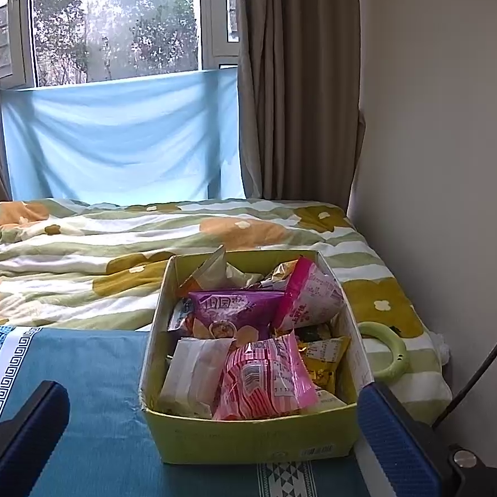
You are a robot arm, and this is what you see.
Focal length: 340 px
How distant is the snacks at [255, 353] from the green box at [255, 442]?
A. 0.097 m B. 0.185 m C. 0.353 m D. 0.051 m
A
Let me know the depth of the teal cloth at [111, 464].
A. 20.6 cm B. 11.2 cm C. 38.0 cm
C
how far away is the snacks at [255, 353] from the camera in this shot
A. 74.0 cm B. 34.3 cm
B
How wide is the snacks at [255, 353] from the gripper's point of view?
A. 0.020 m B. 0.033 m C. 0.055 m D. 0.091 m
D
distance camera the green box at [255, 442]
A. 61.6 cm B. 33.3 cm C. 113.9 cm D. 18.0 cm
B
